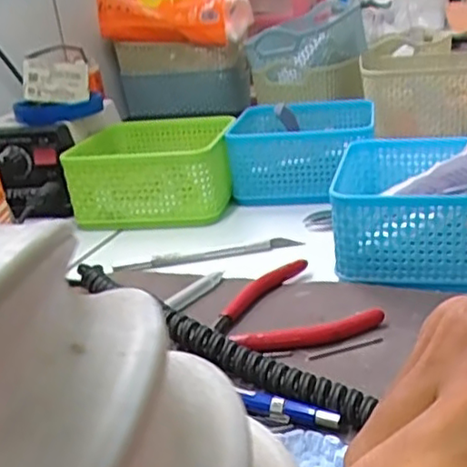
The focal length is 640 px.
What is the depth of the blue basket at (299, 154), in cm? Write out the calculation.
Edges: (225, 136), (373, 136)
Physical size: about 13.8 cm
Size in pixels = 373 - 225 = 148 px
Depth = focal length * physical size / size in pixels = 640 * 13.8 / 148 = 59.7 cm
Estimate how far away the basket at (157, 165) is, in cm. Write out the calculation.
Edges: (64, 177), (229, 168)
Physical size: about 14.9 cm
Size in pixels = sqrt((229 - 64)^2 + (177 - 168)^2) = 165 px
Depth = focal length * physical size / size in pixels = 640 * 14.9 / 165 = 57.8 cm
